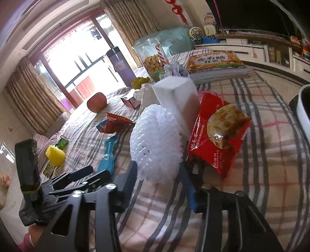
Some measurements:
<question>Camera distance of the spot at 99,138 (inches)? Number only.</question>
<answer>11.3</answer>
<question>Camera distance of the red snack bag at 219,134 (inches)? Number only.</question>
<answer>4.1</answer>
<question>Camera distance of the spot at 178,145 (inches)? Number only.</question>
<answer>4.6</answer>
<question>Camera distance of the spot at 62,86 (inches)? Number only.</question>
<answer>65.6</answer>
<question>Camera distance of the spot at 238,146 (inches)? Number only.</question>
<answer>3.9</answer>
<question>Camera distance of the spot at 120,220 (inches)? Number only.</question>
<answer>4.8</answer>
